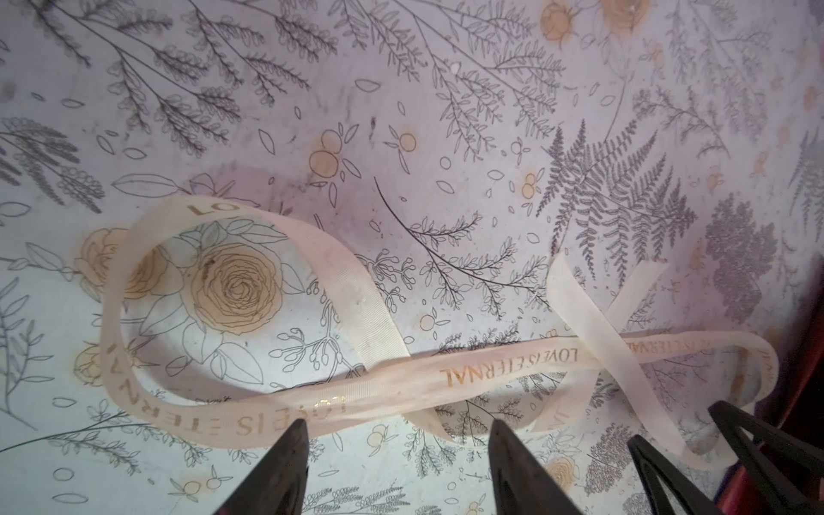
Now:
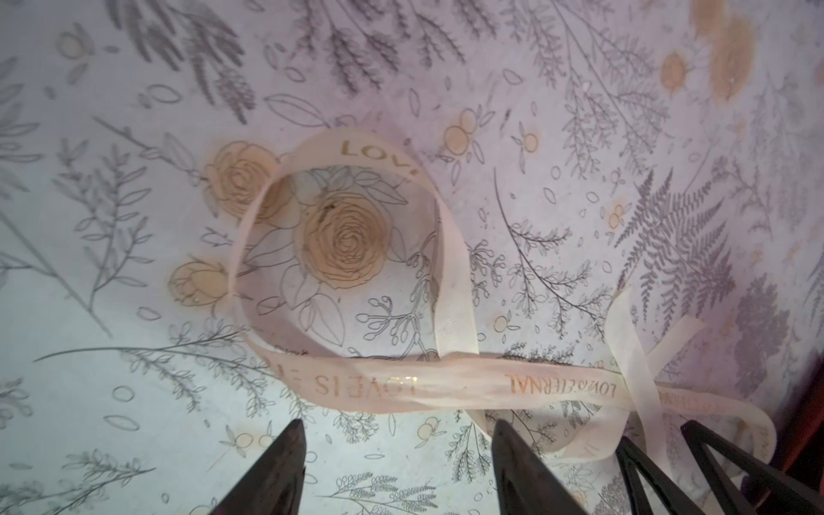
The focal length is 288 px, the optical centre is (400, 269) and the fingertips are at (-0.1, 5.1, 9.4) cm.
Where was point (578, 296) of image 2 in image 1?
[507, 275]
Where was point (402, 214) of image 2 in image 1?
[287, 248]
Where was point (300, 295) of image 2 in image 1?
[206, 349]
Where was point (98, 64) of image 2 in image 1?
out of view
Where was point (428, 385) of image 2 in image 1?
[359, 399]
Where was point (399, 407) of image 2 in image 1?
[333, 427]
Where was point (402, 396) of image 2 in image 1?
[332, 416]
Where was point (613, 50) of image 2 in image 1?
[476, 23]
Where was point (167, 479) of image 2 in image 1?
out of view
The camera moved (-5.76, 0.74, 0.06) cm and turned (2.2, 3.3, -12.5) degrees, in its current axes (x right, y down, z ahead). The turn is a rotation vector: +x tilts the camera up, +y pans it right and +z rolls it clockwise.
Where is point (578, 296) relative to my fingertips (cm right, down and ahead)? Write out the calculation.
Same point in image 1: (507, 275)
Lens distortion: small
Without the rotation = (507, 275) rotated by (-2.2, -3.3, 12.5) degrees = (484, 307)
Disparity in x = 484 - 578 = -94 px
Pixels from centre = 484 - 400 = 84 px
Depth = (focal length × move right - pixels from centre × move ahead) / disparity = (288 × (-5.76) - 84 × 0.06) / (-94) = (-1658.88 - 5.04) / (-94) = -1663.92 / (-94) = 17.7 cm
Right of the camera = (x - centre x) × depth / focal length = (578 - 400) × 17.7 / 288 = 10.9 cm
Down from the camera = (y - centre y) × depth / focal length = (296 - 269) × 17.7 / 288 = 1.7 cm
From the fingertips = (right, down, depth) - fingertips = (10.9, 1.7, 17.7) - (-0.1, 5.1, 9.4) = (11.0, -3.4, 8.3) cm
Between the fingers? no
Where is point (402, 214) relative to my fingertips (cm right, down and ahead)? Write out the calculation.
Same point in image 1: (287, 248)
Lens distortion: small
Without the rotation = (287, 248) rotated by (-2.2, -3.3, 12.5) degrees = (274, 232)
Disparity in x = 274 - 402 = -128 px
Pixels from centre = 274 - 400 = -126 px
Depth = (focal length × move right - pixels from centre × move ahead) / disparity = (288 × (-5.76) - (-126) × 0.06) / (-128) = (-1658.88 - (-7.56)) / (-128) = -1651.32 / (-128) = 12.9 cm
Right of the camera ≈ 0.1 cm
Down from the camera ≈ -2.3 cm
From the fingertips = (right, down, depth) - fingertips = (0.1, -2.3, 12.9) - (-0.1, 5.1, 9.4) = (0.2, -7.4, 3.5) cm
Between the fingers? no
